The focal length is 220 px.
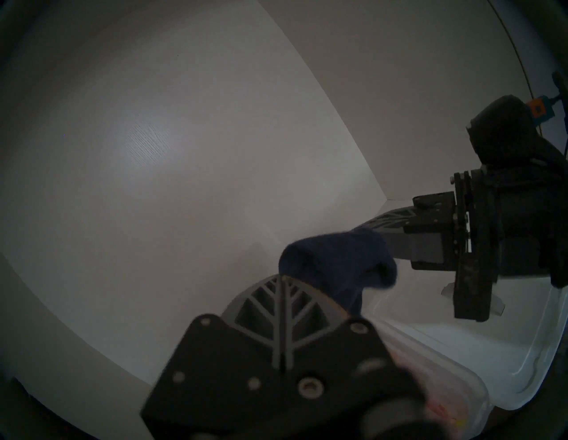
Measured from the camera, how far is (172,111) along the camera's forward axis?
1.581ft

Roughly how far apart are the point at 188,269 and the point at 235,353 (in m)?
0.520

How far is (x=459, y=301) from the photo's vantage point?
0.093 m

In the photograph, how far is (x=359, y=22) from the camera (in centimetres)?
42.3

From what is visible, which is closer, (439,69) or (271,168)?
(439,69)

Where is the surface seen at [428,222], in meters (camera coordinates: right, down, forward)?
(0.098, 0.002, 0.137)

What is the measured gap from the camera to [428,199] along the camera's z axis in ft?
0.542

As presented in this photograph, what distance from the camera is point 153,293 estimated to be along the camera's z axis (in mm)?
491

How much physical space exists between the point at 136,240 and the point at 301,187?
0.460m

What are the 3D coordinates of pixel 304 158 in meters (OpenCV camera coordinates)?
(0.067, -0.182, 0.648)

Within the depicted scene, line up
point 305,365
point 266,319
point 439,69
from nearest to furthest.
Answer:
point 305,365, point 266,319, point 439,69

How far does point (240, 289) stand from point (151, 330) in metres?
0.248

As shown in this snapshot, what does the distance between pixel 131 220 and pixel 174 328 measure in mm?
291

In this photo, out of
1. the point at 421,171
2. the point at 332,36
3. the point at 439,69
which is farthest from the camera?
the point at 421,171

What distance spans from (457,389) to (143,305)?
0.661 metres

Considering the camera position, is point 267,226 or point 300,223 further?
point 300,223

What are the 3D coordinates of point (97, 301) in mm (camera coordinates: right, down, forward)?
(-435, 194, 434)

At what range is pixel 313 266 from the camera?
0.112 m

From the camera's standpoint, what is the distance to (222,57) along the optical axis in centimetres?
51.9

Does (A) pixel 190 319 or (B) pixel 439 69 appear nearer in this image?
(B) pixel 439 69

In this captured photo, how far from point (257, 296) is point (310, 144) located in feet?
2.039

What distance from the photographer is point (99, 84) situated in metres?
0.399

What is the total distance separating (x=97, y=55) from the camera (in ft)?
1.254
